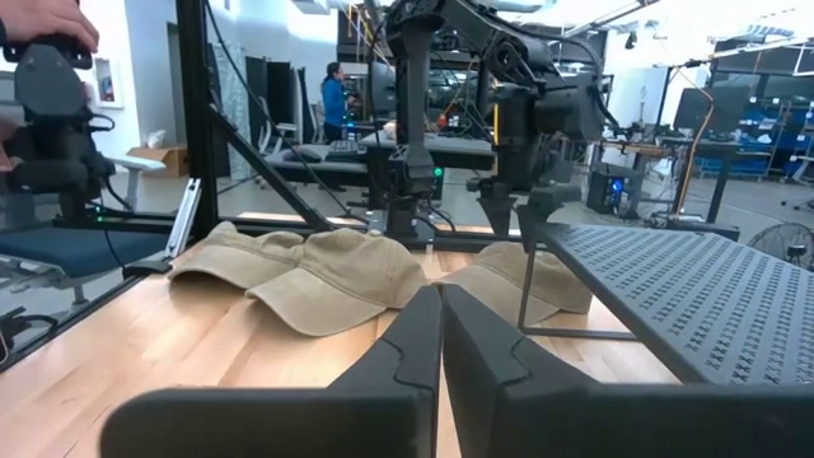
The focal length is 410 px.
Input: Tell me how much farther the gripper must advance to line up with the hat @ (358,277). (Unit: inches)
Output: Around 15.2 in forward.
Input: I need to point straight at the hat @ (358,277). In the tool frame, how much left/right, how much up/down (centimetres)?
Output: You'd move 7.5 cm left and 19.0 cm down.
